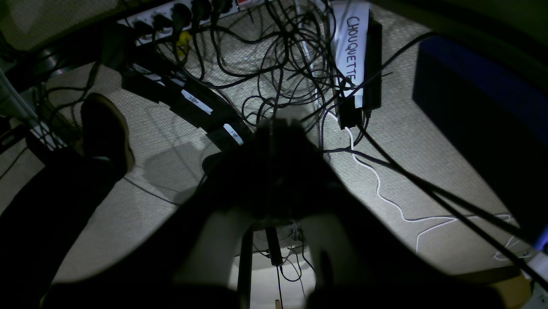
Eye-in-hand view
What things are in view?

There are tangled black cables, a thin white cord, plugs in a row, dark adapters with white labels, a dark blue box-like object and a person's shoe.

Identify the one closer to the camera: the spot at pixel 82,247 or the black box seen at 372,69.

the black box seen at 372,69

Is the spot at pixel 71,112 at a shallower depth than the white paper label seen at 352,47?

no

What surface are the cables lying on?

They are lying on a light grey or beige floor that looks carpeted.

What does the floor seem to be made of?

It seems to be made of textured carpet.

